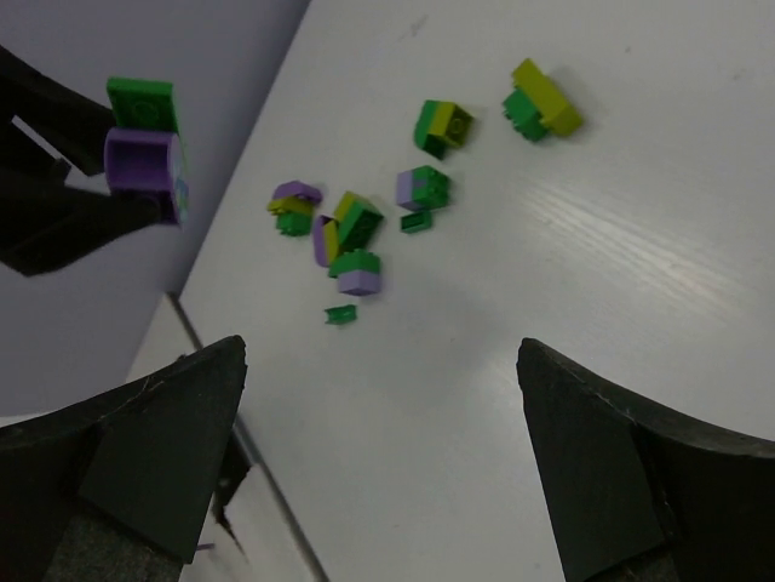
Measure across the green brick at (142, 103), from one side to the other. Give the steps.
True size: about 2.5 cm
Edge pixels: (140, 129), (145, 81)
Apparent size = sqrt((145 - 140)^2 + (129 - 81)^2) = 48 px
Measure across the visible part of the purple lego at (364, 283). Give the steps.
True size: about 4.3 cm
Edge pixels: (338, 283), (380, 283)
Apparent size = 380 - 338 = 42 px
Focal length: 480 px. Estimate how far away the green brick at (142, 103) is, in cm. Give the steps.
Distance from the camera = focal length * true size / apparent size = 480 * 2.5 / 48 = 25.0 cm
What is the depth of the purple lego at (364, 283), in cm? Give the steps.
Distance from the camera = focal length * true size / apparent size = 480 * 4.3 / 42 = 49.1 cm
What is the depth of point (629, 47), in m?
0.358
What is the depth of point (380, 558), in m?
0.439
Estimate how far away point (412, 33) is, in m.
0.523
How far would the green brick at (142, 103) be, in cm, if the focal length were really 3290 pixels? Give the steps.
Distance from the camera = focal length * true size / apparent size = 3290 * 2.5 / 48 = 171.4 cm
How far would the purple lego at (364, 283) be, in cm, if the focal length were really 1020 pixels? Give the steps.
Distance from the camera = focal length * true size / apparent size = 1020 * 4.3 / 42 = 104.4 cm
